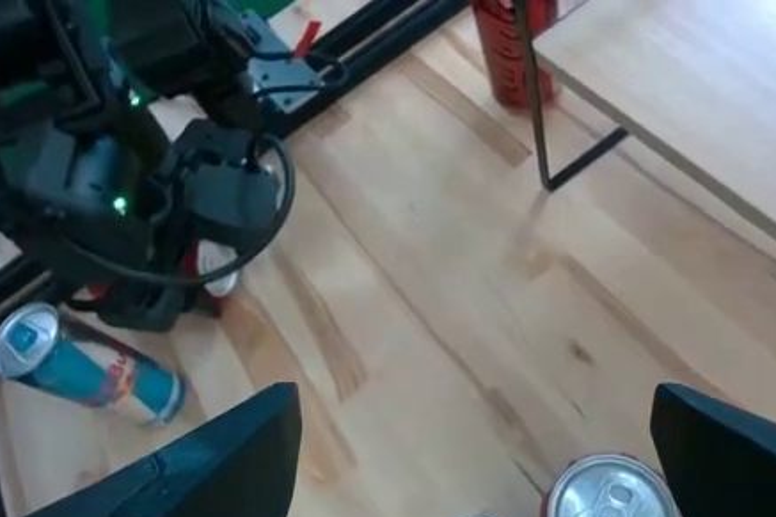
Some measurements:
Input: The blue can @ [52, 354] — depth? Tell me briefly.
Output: The blue can @ [52, 354] sits 370 millimeters from the camera.
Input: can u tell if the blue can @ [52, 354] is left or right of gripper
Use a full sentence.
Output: Relative to my fingers, the blue can @ [52, 354] is on my left.
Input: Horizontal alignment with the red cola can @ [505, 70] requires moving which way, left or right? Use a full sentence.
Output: To line up with the red cola can @ [505, 70], the gripper must shift right.
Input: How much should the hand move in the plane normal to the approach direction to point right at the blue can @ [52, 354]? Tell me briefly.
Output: Go 259 millimeters to the left and 96 millimeters down.
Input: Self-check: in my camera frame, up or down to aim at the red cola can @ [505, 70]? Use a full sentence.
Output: For the jaws to point directly at the red cola can @ [505, 70], the camera frame direction is up.
